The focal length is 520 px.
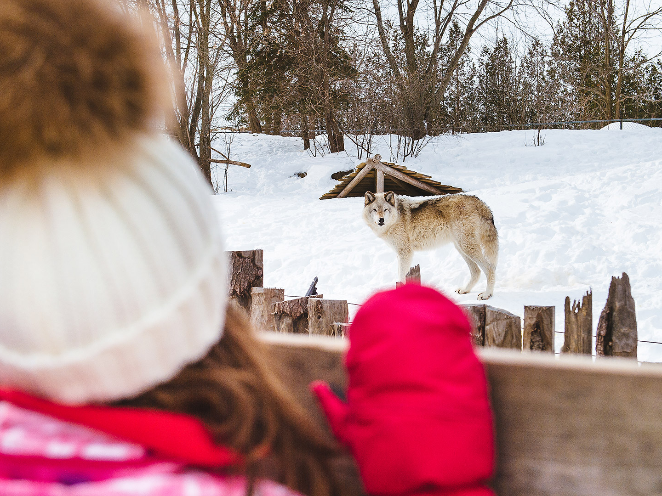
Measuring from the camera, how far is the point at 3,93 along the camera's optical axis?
23.8 inches

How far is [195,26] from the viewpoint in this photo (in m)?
14.8

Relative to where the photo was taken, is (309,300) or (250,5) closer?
(309,300)

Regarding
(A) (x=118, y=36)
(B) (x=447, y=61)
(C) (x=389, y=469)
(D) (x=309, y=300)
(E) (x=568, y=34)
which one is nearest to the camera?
(A) (x=118, y=36)

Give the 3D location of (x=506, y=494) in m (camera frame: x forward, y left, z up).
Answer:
(0.97, -0.32, -0.45)

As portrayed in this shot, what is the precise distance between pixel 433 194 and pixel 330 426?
38.7 ft

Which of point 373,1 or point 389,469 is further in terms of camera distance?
point 373,1

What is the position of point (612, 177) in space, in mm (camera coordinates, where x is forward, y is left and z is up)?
(10903, -5671, 1419)

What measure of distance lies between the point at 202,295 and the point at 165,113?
1.01 ft

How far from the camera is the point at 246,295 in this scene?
155 inches

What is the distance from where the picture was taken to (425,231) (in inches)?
310

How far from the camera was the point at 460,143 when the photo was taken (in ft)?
58.4

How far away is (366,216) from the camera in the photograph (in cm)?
808

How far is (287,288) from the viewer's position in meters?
7.23

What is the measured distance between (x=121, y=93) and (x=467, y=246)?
7.16 m

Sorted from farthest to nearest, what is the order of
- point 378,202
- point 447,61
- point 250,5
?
point 447,61 > point 250,5 > point 378,202

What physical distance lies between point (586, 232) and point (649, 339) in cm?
340

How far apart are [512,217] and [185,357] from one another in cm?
900

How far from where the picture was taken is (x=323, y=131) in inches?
755

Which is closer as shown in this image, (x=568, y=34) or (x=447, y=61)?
(x=447, y=61)

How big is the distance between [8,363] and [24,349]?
0.12ft

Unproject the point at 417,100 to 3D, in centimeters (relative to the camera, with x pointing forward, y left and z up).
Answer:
(1785, -289, 498)

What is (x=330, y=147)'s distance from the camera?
1840 centimetres
